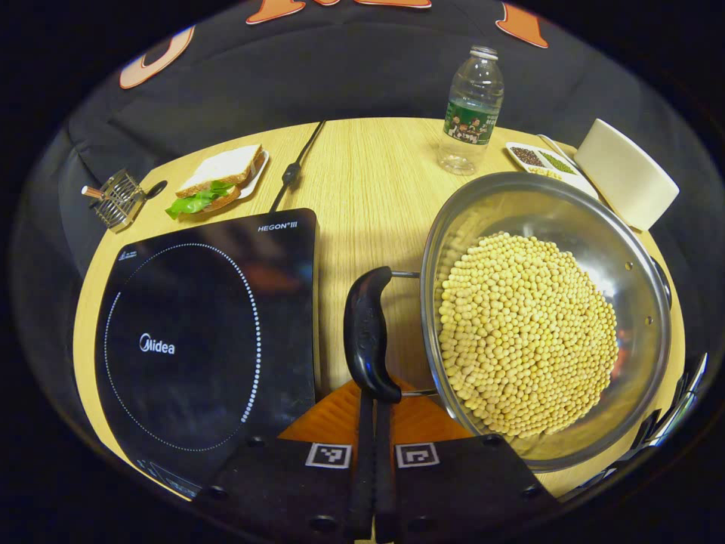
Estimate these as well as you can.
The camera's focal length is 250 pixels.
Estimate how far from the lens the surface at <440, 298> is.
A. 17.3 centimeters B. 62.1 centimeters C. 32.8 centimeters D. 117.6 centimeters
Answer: A. 17.3 centimeters
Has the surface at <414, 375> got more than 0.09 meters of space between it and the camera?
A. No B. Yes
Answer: B. Yes
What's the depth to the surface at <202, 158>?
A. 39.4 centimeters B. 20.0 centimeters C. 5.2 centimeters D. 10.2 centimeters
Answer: A. 39.4 centimeters
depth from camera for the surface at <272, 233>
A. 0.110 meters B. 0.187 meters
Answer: B. 0.187 meters
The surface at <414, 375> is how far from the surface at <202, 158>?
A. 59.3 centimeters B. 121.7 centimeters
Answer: A. 59.3 centimeters
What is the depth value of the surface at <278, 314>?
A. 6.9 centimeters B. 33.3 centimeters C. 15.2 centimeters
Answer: C. 15.2 centimeters
